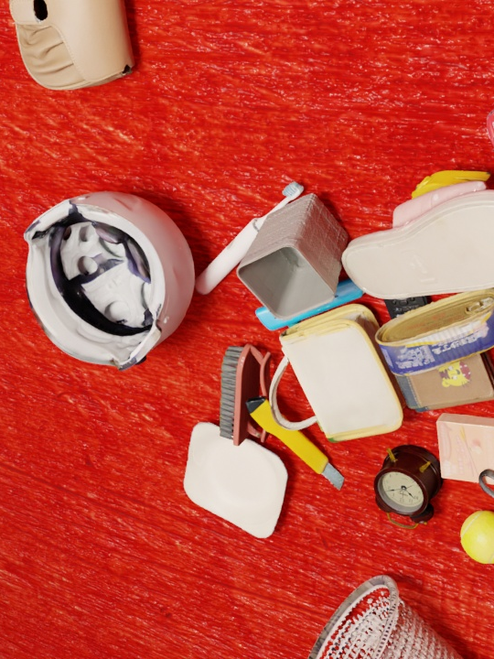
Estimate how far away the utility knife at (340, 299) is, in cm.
104.9
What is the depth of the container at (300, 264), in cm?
98.4
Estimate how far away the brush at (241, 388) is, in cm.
115.0
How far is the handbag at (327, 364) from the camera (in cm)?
106.5
